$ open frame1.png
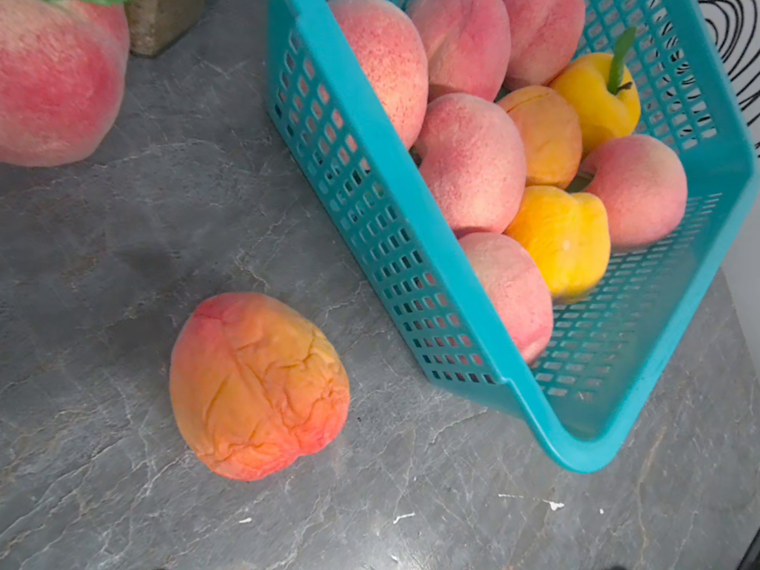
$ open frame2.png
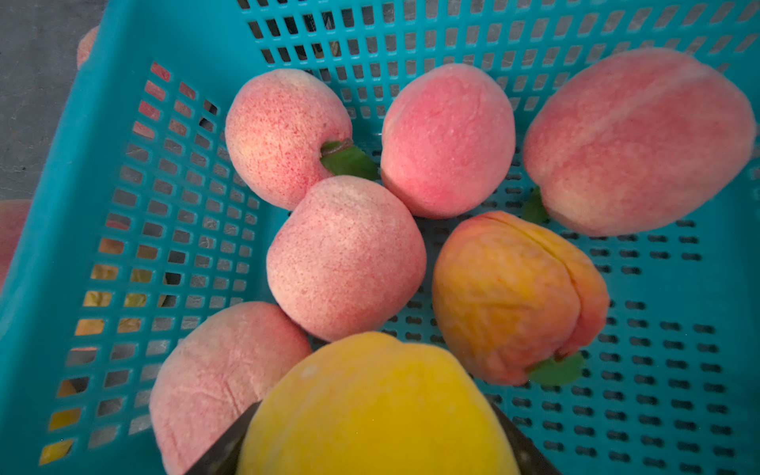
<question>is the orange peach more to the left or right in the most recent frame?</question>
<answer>right</answer>
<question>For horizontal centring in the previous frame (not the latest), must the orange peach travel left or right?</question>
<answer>right</answer>
